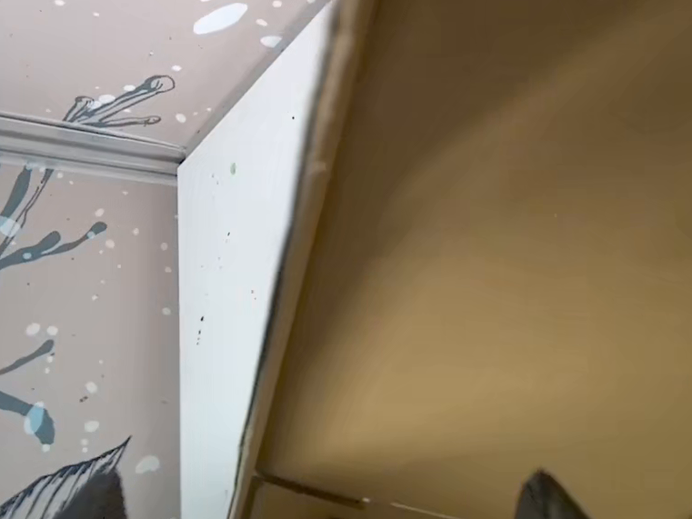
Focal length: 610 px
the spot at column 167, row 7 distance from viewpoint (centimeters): 55
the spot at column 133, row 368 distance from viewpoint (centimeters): 75
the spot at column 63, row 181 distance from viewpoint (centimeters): 74
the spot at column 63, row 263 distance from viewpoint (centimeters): 72
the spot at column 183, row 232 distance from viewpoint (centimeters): 73
